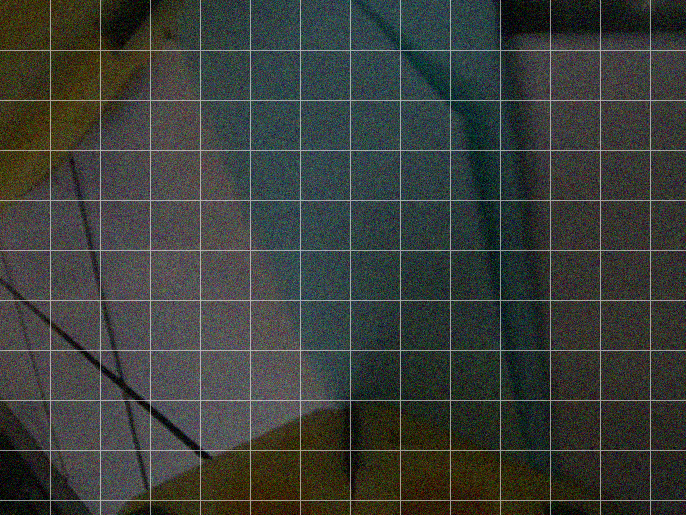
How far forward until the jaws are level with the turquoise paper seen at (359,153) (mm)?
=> About 5 millimeters
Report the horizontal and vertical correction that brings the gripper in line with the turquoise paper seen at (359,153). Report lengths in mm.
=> Right: 0 millimeters, up: 45 millimeters
